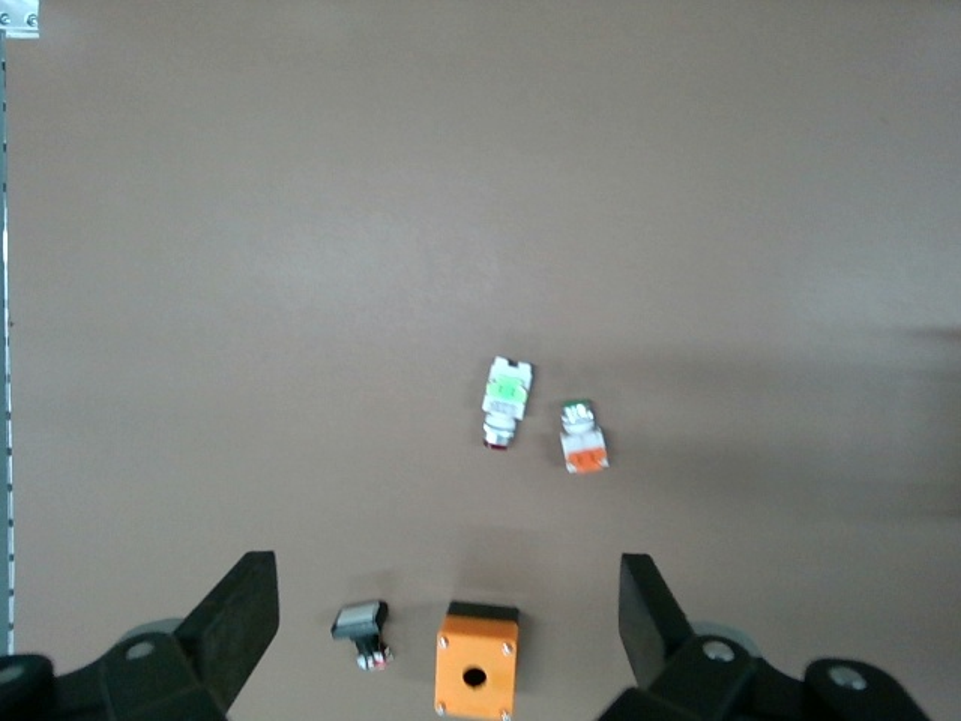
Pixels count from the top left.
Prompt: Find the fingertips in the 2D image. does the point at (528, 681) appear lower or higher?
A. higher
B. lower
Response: B. lower

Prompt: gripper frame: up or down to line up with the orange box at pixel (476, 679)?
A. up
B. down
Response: B. down

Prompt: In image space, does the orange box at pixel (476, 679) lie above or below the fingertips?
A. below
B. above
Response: A. below

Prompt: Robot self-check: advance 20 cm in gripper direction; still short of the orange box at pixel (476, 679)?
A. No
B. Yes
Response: B. Yes

